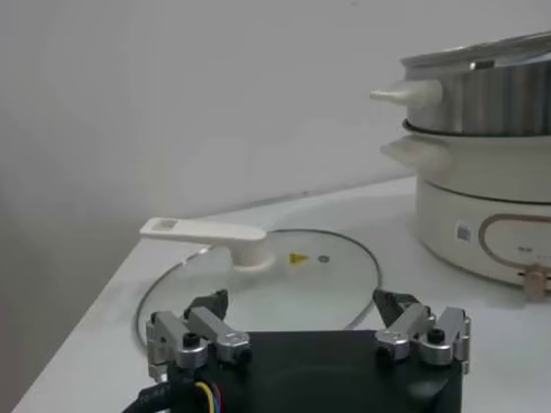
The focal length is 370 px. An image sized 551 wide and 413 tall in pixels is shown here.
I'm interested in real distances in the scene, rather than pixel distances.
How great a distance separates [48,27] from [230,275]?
0.520m

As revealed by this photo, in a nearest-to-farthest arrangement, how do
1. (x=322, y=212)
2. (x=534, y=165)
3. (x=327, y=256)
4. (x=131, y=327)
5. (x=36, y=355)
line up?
(x=534, y=165) < (x=131, y=327) < (x=327, y=256) < (x=322, y=212) < (x=36, y=355)

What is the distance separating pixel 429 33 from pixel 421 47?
26mm

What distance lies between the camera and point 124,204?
0.723 metres

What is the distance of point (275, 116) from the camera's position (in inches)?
26.65

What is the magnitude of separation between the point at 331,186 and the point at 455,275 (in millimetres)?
382

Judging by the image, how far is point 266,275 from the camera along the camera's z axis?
43.3cm

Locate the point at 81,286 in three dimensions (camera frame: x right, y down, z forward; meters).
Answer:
(-0.408, 0.169, 0.778)

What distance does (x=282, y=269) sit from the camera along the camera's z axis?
431mm

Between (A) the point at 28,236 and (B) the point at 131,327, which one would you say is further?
(A) the point at 28,236

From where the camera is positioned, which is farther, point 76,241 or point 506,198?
point 76,241

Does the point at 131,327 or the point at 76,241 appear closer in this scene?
the point at 131,327

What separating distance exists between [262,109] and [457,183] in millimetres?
411

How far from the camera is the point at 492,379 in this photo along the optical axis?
255 millimetres

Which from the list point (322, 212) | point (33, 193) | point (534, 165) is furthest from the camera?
point (33, 193)

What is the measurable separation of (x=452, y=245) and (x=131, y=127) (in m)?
0.566

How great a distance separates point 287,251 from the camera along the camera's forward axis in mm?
487

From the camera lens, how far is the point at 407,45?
0.642 meters

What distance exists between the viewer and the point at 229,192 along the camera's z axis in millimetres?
723

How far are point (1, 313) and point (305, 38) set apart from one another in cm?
83.7

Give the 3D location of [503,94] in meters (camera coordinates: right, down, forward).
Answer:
(0.182, -0.089, 0.289)

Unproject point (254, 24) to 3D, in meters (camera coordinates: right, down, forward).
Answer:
(-0.036, -0.308, 0.625)

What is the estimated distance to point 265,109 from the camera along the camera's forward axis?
67.3 centimetres
